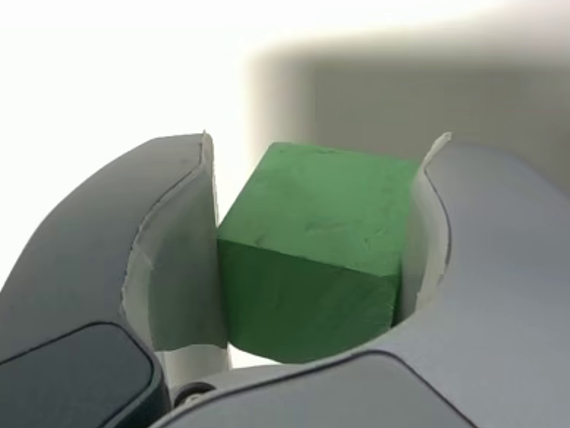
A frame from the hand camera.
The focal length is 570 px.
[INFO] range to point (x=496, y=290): 7.2 centimeters
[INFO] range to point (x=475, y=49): 16.0 centimeters
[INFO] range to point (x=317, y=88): 18.2 centimeters
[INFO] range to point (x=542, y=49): 15.5 centimeters
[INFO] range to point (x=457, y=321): 6.8 centimeters
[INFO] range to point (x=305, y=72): 17.9 centimeters
